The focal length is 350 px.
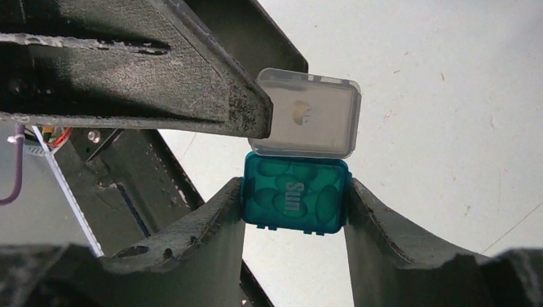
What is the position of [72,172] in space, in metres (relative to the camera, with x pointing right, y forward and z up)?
(-0.232, 0.427, -0.022)

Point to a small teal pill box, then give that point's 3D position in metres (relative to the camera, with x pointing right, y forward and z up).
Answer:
(297,201), at (0.010, 0.128, -0.017)

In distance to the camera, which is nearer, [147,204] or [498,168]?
[498,168]

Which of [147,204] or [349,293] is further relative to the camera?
[147,204]

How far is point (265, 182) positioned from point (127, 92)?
5.5cm

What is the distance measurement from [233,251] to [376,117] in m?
0.22

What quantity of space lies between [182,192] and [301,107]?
0.890 ft

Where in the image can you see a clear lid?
(307,114)

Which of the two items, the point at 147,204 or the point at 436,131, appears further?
the point at 147,204

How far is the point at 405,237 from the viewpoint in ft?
0.27

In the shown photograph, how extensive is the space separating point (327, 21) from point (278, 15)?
0.05 meters

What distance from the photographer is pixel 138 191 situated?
0.39 meters

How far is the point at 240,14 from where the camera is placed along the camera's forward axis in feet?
0.48

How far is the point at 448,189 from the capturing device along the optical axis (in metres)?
0.27

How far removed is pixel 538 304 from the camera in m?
0.03

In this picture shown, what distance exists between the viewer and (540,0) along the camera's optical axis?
0.25m

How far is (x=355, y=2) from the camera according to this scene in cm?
31.3

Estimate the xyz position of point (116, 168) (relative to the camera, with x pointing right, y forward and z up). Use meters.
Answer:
(-0.171, 0.403, -0.017)

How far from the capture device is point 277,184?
0.13 m
